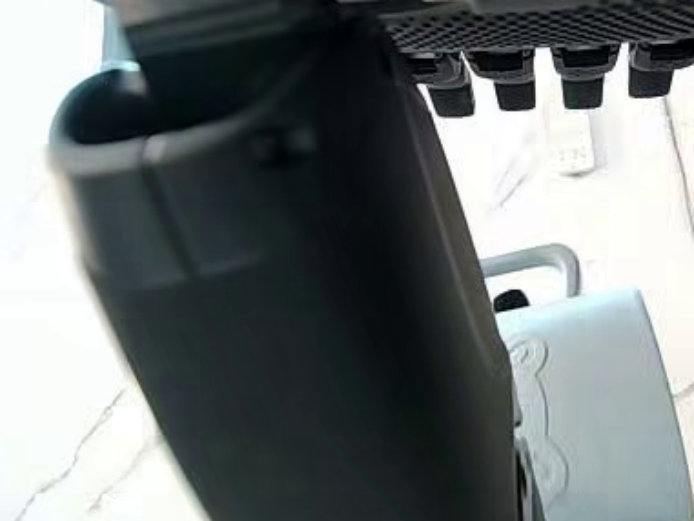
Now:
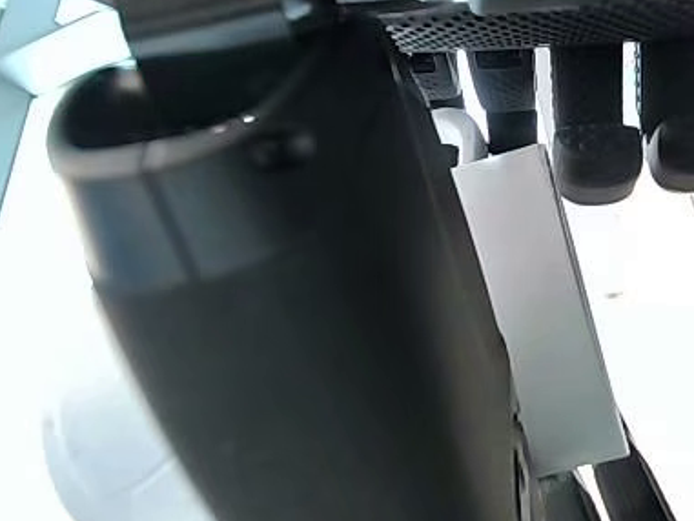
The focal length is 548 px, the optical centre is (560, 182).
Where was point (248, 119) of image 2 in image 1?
on the gripper
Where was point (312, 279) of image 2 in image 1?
on the gripper
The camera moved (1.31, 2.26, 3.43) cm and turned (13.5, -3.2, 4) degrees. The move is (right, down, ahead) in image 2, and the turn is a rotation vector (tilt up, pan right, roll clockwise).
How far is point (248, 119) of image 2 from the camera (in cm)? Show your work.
In image 1: it moves with the camera, so can't triangulate
Depth ≈ 4.5 cm
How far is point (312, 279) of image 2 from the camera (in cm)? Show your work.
In image 1: it moves with the camera, so can't triangulate
Depth ≈ 4.8 cm
